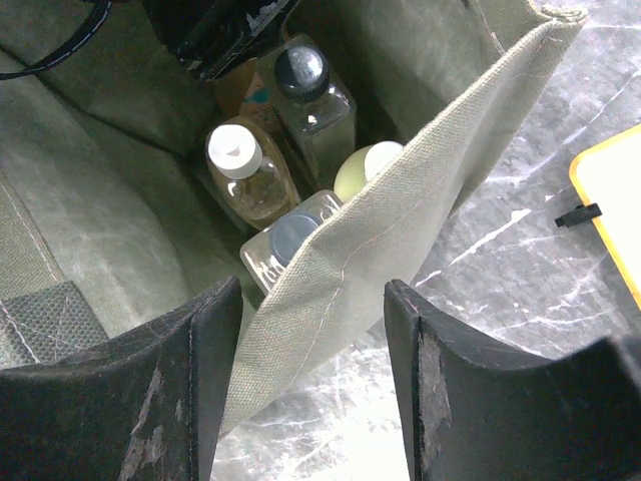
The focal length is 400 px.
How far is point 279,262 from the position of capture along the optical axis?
0.778ft

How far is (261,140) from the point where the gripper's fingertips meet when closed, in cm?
14.9

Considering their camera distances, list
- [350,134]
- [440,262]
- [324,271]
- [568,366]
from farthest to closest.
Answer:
[440,262], [350,134], [324,271], [568,366]

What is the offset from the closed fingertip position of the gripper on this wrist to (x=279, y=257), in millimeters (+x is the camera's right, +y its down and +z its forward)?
(-26, -5, 86)

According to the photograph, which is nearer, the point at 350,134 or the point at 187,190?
the point at 350,134

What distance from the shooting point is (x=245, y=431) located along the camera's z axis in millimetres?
388

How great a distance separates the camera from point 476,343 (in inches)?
3.34

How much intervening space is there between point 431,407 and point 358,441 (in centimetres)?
32.9

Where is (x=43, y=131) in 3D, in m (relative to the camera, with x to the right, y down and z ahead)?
(-0.150, -0.056, 0.205)

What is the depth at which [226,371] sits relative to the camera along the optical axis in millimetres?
120

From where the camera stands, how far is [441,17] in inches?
7.51

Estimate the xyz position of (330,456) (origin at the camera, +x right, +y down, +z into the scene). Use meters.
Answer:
(0.002, 0.212, 0.379)

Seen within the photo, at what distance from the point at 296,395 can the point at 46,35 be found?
348 millimetres

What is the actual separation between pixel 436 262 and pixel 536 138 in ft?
0.568

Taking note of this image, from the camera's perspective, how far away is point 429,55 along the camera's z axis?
0.726 ft

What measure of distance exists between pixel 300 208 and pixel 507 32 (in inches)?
5.70

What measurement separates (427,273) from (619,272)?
190 mm

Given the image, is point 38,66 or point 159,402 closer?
point 159,402

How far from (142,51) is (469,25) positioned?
245 mm

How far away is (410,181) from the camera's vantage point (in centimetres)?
13.3

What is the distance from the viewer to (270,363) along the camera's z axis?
14.2 cm

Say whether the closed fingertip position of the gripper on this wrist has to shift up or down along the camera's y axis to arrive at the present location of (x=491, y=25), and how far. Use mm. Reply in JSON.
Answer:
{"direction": "up", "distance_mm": 105}

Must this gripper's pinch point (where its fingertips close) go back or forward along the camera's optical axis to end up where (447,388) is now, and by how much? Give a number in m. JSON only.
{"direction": "back", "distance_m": 0.070}

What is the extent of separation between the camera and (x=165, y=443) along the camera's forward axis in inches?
2.86

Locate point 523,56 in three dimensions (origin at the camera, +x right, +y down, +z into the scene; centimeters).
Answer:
(6.6, -6.1, 13.1)

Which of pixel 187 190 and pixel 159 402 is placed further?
pixel 187 190

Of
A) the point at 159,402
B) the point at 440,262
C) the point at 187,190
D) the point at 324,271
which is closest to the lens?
the point at 159,402
